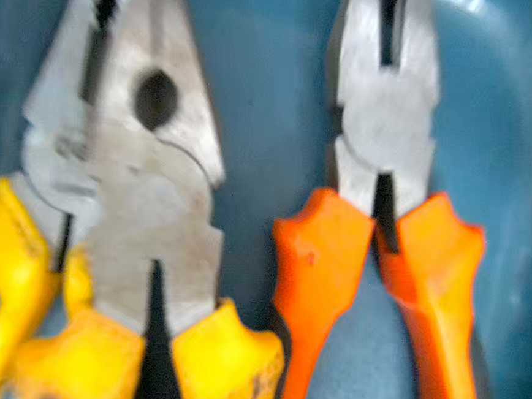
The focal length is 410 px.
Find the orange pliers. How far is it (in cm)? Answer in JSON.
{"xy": [382, 68], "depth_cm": 8.9}
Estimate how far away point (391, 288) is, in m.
0.098
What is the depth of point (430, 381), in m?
0.099
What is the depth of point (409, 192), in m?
0.089
